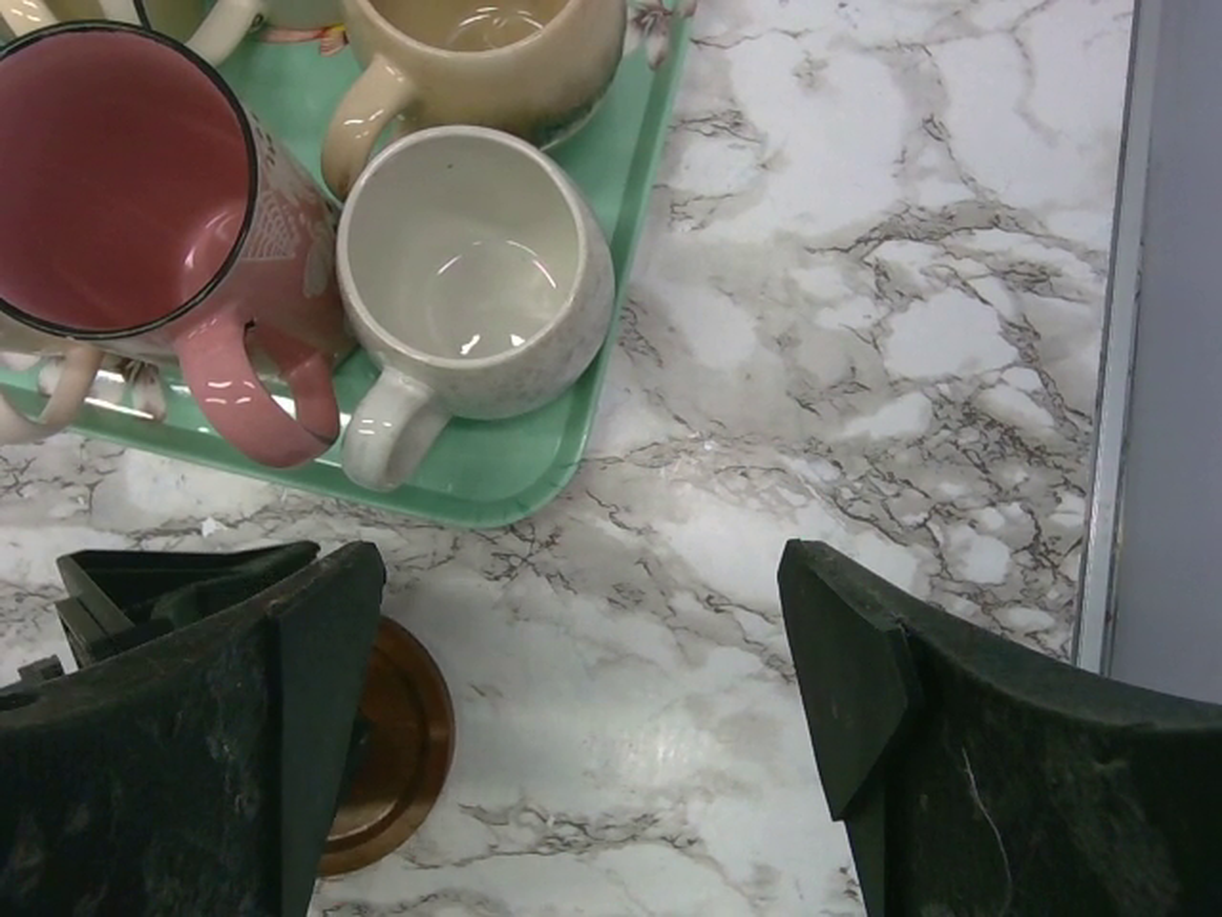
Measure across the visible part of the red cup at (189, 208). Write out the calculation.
Physical size ≈ 7.4 cm
Endpoints: (107, 348), (247, 112)
Size in pixels = √((247 - 107)² + (348 - 112)²) = 274 px
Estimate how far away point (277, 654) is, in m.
0.10
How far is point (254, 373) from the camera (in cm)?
21.5
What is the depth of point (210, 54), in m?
0.29
